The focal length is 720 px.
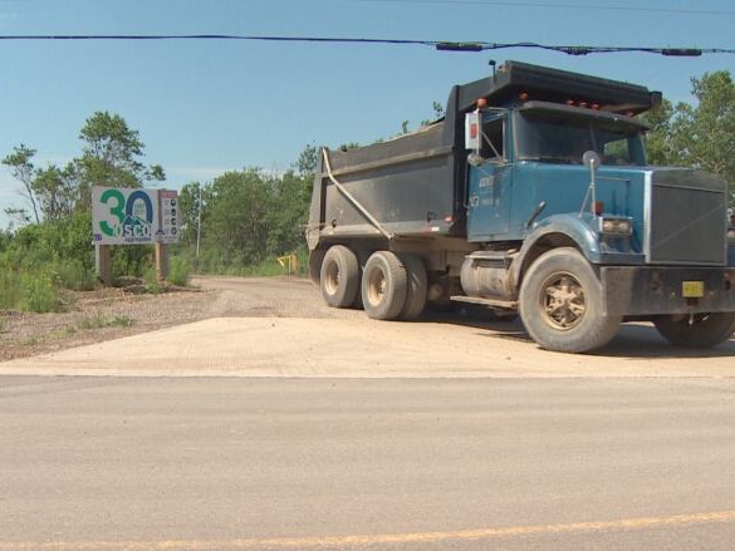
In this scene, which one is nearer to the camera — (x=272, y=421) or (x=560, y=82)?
(x=272, y=421)

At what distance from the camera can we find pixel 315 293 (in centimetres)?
1961

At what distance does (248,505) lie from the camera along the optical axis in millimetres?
3715

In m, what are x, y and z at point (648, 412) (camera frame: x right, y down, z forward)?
(2.35, 1.14, 6.11)

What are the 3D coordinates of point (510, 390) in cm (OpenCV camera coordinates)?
(137, 111, 697)

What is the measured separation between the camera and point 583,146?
10.5m

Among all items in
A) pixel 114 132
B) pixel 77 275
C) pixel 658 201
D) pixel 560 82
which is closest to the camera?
pixel 658 201

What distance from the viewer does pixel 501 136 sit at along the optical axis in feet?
34.6

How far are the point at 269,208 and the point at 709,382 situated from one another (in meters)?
48.0

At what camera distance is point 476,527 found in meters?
3.50

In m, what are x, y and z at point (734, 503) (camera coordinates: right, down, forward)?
(1.95, 1.22, 3.92)

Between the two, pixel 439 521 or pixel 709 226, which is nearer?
pixel 439 521

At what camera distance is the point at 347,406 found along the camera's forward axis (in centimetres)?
614

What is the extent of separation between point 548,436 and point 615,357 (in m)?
4.56

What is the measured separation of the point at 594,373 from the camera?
8.09m

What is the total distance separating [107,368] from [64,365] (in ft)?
1.73

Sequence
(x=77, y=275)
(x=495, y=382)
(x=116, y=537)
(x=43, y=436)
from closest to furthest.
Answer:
(x=116, y=537)
(x=43, y=436)
(x=495, y=382)
(x=77, y=275)

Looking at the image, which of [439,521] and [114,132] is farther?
[114,132]

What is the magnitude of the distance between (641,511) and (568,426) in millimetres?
1798

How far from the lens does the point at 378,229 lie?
13.4 m

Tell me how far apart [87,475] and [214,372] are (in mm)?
3603

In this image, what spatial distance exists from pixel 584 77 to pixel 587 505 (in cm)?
842

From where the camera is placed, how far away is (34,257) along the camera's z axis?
58.5 feet
